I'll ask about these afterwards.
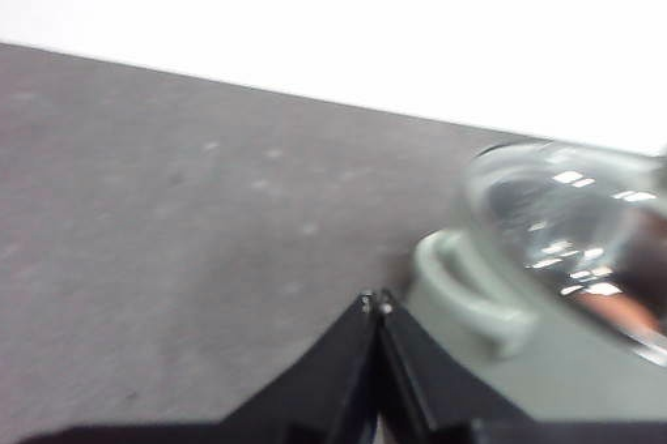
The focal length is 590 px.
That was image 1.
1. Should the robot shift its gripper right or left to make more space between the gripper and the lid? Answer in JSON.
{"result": "left"}
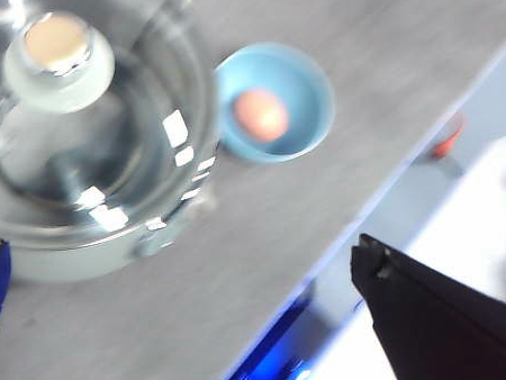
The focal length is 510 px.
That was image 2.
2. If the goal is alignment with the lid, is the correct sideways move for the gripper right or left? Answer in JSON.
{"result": "left"}
